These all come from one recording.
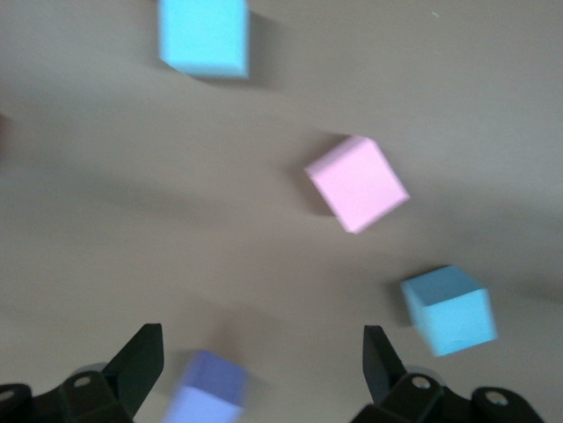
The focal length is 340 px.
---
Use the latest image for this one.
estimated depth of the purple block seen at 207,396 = 34.8 cm
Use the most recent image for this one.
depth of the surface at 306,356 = 40.8 cm
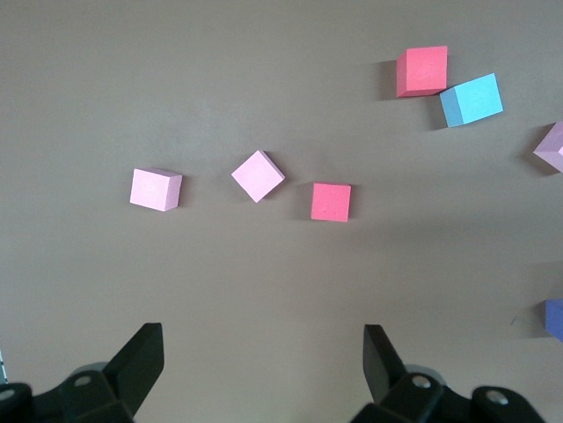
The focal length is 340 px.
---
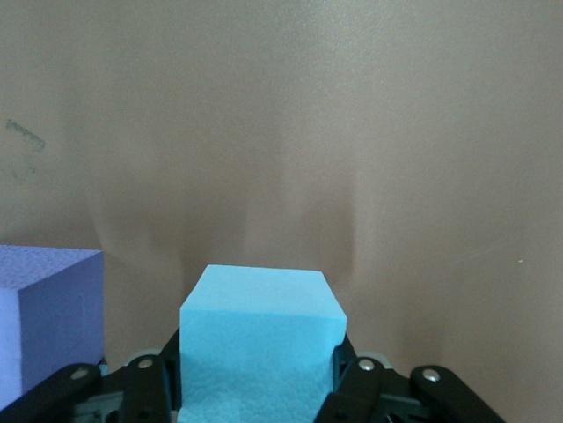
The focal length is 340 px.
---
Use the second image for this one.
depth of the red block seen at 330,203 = 56.1 cm
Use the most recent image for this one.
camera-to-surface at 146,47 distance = 16.2 cm
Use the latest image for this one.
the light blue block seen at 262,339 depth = 11.7 cm
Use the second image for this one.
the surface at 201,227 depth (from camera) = 64.6 cm
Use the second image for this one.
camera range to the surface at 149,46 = 59.5 cm
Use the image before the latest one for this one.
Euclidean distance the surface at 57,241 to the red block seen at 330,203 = 54.3 cm
